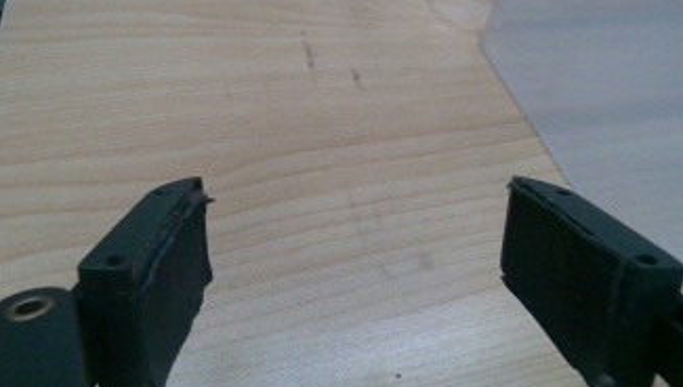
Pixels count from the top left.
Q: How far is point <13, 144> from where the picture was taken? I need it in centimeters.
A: 17.4 cm
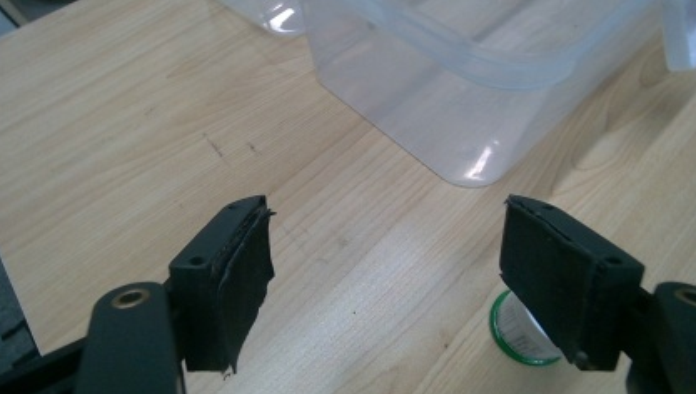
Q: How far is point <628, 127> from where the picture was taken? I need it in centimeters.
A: 24.5 cm
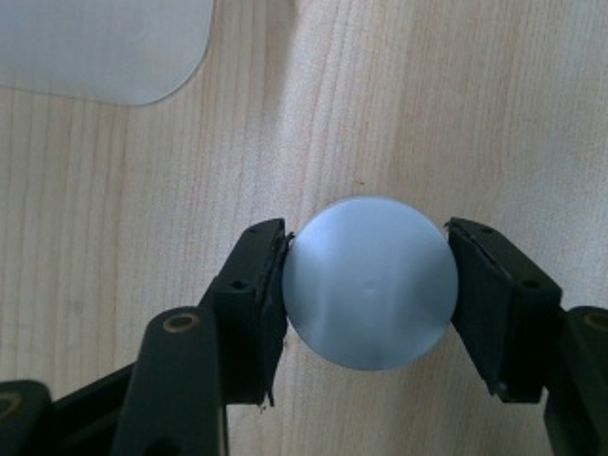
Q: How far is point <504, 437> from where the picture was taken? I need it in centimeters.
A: 14.6 cm
